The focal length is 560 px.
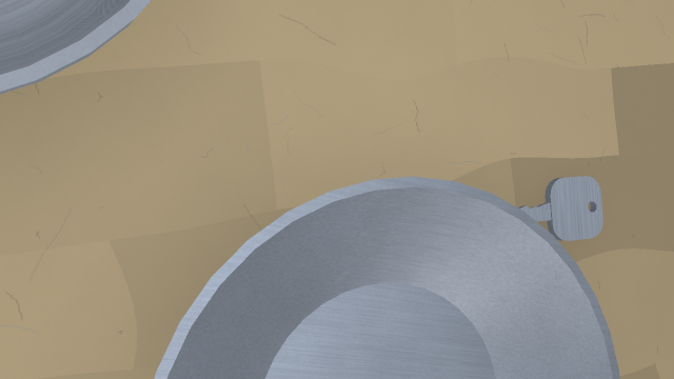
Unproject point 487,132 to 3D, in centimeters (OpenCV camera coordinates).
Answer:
(5.3, -2.0, 19.8)

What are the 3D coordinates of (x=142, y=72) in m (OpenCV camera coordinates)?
(-0.056, -0.034, 0.162)

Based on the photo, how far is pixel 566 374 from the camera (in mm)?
186

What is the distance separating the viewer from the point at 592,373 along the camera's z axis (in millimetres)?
183

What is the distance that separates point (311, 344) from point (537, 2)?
14.6 centimetres

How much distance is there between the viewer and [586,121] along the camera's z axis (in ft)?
0.698

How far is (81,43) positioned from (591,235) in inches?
7.07

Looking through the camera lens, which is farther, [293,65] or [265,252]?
[293,65]

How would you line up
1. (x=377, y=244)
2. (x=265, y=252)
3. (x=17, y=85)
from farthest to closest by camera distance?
(x=377, y=244) > (x=265, y=252) > (x=17, y=85)

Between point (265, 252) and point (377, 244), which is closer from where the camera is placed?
point (265, 252)

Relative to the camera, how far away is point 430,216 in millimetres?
169

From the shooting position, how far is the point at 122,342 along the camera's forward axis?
0.516 ft

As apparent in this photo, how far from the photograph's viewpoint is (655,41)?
226 mm

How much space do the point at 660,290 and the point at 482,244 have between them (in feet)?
0.314

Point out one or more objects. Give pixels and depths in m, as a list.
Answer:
- key [571,208]: 0.206 m

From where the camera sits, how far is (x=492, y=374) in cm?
19.1

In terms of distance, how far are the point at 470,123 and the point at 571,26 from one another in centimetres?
5.9

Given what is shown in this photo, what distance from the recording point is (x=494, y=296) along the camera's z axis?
0.610 ft
